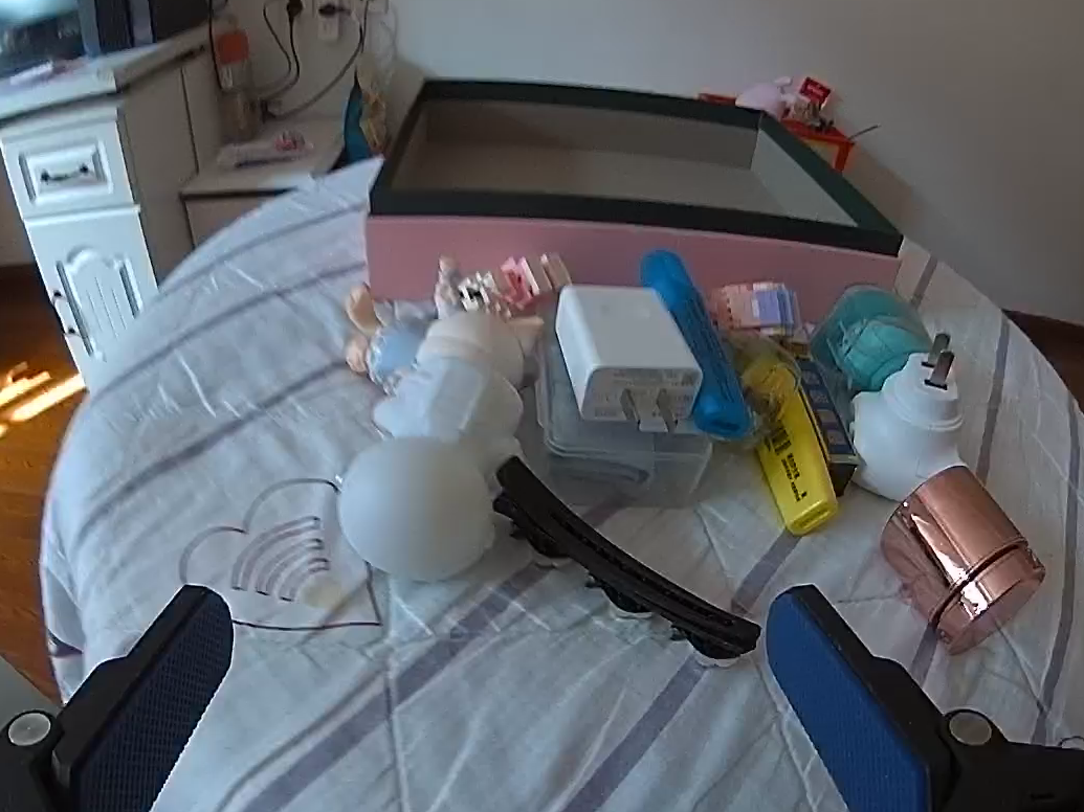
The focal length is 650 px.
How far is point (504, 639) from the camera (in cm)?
18.5
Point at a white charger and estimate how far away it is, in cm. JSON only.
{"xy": [634, 370], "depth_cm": 20.6}
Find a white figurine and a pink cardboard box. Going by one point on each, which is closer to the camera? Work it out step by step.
White figurine: pixel (418, 493), depth ≈ 18.9 cm
Pink cardboard box: pixel (494, 172), depth ≈ 44.8 cm
Depths: 18.9 < 44.8
Closer to the camera: white figurine
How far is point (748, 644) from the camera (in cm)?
16.9
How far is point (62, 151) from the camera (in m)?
0.885
